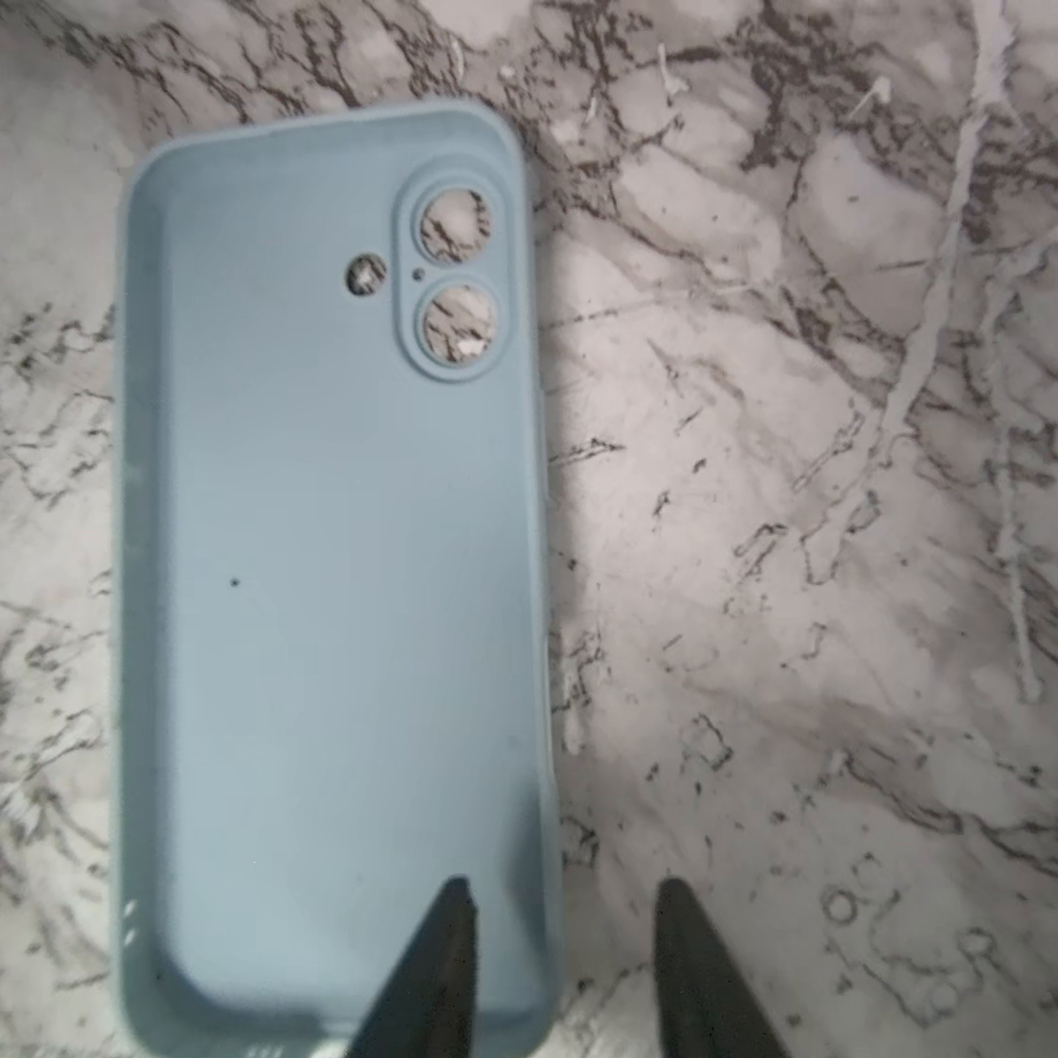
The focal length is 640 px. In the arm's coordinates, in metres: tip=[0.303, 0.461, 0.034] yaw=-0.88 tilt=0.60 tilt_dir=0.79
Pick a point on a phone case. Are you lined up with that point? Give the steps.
Phone case: pixel (328, 492)
Where the gripper would land if lowered vertically: (567, 879)
Error right in the picture ~ -0.044 m
Error up in the picture ~ 0.063 m
Picture right, in the arm's axes = (cos(yaw), sin(yaw)) = (cos(-0.88), sin(-0.88)) = (0.637, -0.771)
Picture up, in the arm's axes = (-sin(yaw), cos(yaw)) = (0.771, 0.637)
Move = error right * picture right + error up * picture up = -0.044 * (0.637, -0.771) + 0.063 * (0.771, 0.637) = (0.021, 0.074) m
Target = tip + move = (0.303, 0.461) + (0.021, 0.074) = (0.324, 0.535) m
Distance to move = sqrt(0.021**2 + 0.074**2) = 0.077 m
Lined up (within 0.02 m)? 0.077 >= 0.02, so no
